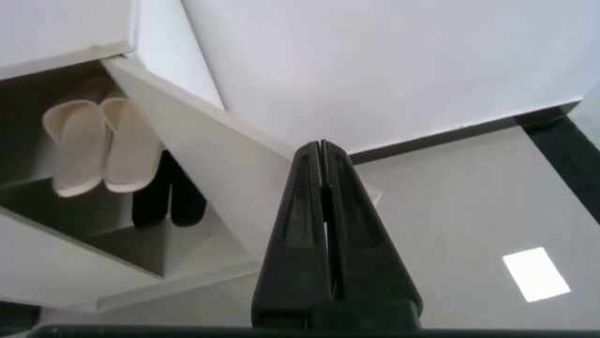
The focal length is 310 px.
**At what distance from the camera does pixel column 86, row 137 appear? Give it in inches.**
19.8 in

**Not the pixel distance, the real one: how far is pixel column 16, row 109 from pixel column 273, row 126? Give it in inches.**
21.9 in

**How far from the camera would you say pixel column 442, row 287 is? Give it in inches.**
36.3 in

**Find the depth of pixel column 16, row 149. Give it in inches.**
20.7 in

